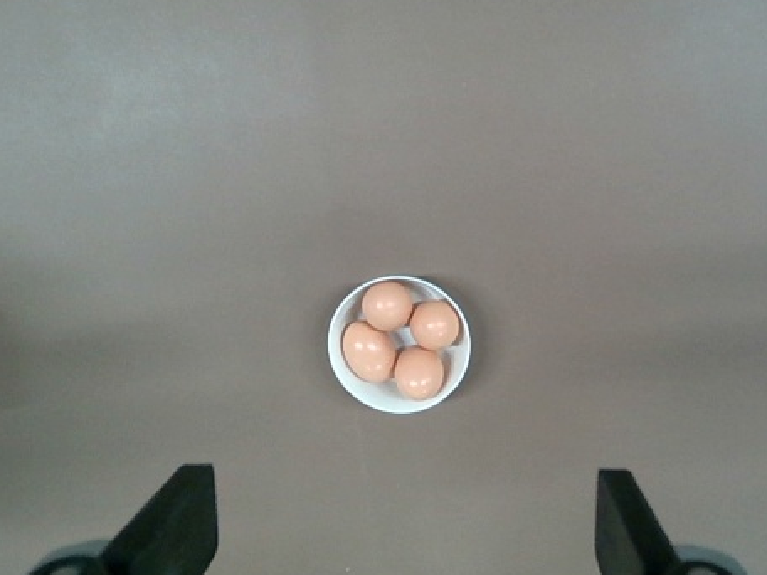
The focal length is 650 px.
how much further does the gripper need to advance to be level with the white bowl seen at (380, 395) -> 15.0 in.
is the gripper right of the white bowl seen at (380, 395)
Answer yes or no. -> Yes
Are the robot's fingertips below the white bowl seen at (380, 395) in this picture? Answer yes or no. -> Yes.
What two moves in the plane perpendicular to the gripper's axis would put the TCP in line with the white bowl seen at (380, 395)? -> Left 1.9 in, down 4.4 in.
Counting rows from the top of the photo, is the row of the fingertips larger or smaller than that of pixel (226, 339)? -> Larger.
